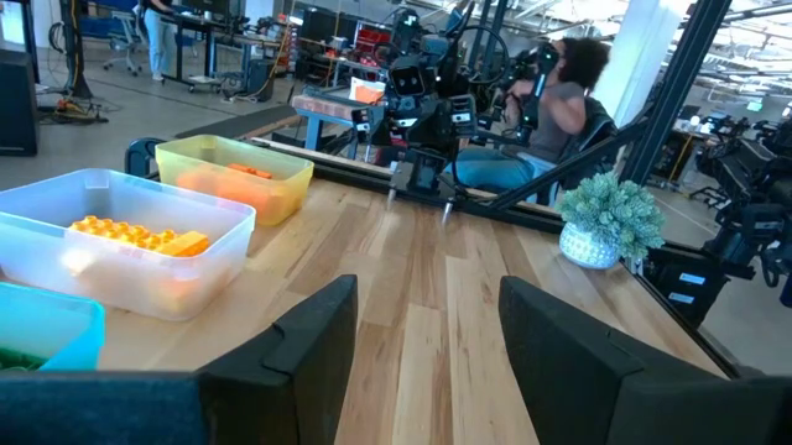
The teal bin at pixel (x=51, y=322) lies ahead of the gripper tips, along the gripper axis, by 10.9 cm.
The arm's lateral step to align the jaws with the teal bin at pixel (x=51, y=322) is 22.2 cm to the left.
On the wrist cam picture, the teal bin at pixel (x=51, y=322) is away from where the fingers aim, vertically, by 8.2 cm down.
